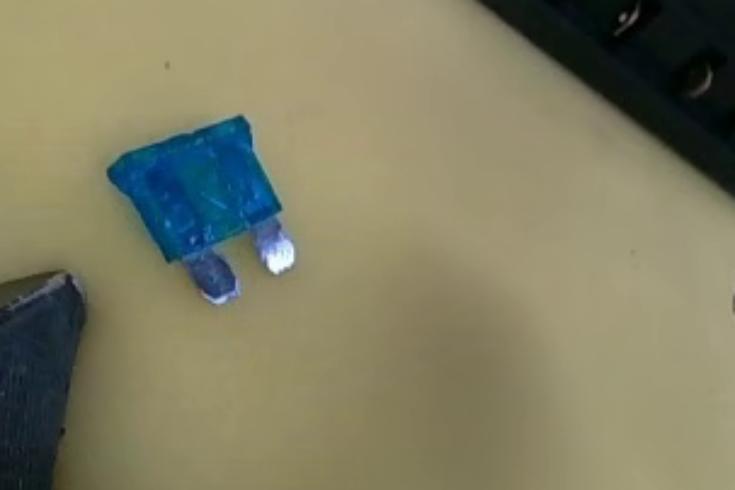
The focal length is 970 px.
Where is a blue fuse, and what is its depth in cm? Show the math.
Pixel: (200, 187)
Opposite edges: (173, 137), (237, 294)
Size in the image = √((237 − 173)² + (294 − 137)²) = 170 px
Actual size ≈ 1.9 cm
Distance from the camera = focal length × actual size ÷ size in the image = 970 × 1.9 ÷ 170 = 10.8 cm
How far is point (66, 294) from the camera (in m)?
0.097
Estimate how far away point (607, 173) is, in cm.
18.7
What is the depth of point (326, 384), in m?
0.112
